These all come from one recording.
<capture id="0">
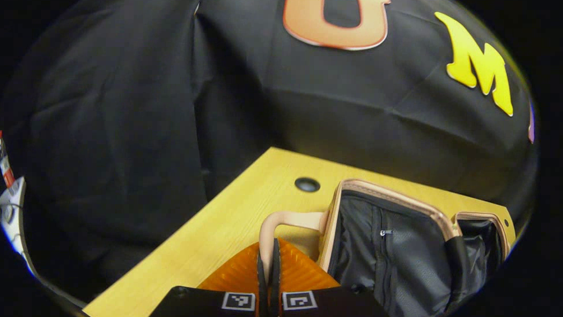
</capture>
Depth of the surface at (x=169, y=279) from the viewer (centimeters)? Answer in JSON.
{"estimate_cm": 13.8}

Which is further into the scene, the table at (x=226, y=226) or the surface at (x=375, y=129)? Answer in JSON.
{"estimate": "surface at (x=375, y=129)"}

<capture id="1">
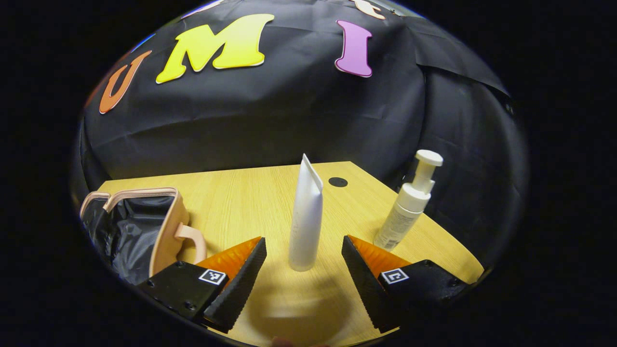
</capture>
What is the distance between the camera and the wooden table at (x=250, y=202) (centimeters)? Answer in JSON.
{"estimate_cm": 30.0}

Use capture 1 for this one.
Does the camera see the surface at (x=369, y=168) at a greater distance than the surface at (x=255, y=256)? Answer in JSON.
{"estimate": true}

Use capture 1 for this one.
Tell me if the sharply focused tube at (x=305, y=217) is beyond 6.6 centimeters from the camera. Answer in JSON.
{"estimate": true}

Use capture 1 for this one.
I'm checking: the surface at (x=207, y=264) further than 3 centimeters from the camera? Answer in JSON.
{"estimate": true}

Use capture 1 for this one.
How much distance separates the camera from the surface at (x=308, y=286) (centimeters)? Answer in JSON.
{"estimate_cm": 14.6}

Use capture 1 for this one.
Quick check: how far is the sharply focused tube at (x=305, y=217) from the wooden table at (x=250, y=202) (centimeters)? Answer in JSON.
{"estimate_cm": 20.9}

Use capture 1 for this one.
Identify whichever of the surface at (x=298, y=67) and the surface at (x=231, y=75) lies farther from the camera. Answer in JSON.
{"estimate": "surface at (x=298, y=67)"}

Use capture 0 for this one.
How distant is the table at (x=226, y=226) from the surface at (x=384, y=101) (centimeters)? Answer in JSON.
{"estimate_cm": 40.7}

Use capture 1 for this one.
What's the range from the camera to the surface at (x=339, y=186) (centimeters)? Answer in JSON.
{"estimate_cm": 38.0}

